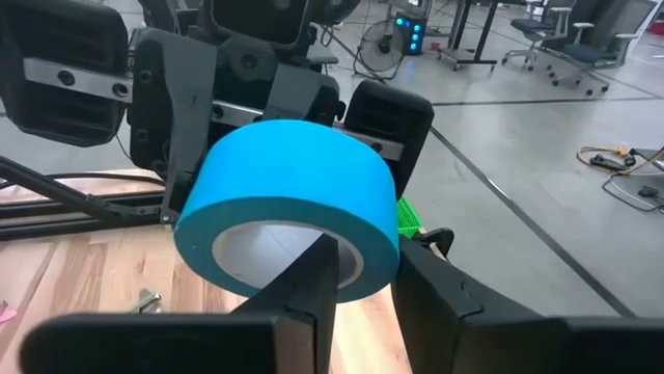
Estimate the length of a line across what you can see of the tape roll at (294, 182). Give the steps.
True size: about 5.2 cm
Opposite edges: (185, 203), (396, 215)
Size in the image = sqrt((396 - 185)^2 + (215 - 203)^2) = 211 px
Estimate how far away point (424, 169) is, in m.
2.438
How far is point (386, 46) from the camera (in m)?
3.894
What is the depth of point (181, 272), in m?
0.518
